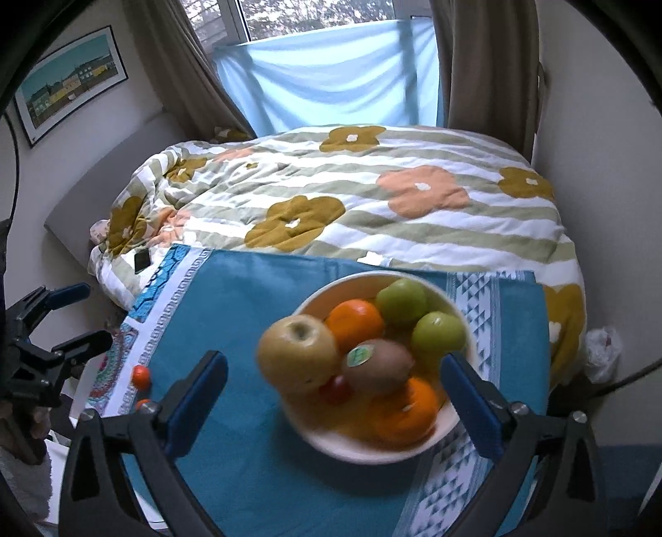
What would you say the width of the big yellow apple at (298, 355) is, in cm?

About 7.0 cm.

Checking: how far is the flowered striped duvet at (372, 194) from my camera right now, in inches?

About 28.5 in.

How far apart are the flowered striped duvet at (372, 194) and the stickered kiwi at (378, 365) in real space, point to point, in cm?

About 63.5 cm.

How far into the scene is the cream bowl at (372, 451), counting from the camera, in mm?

About 185 mm.

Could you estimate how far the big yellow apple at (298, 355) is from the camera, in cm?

About 19.2 cm.

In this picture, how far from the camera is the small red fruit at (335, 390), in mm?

About 222 mm.

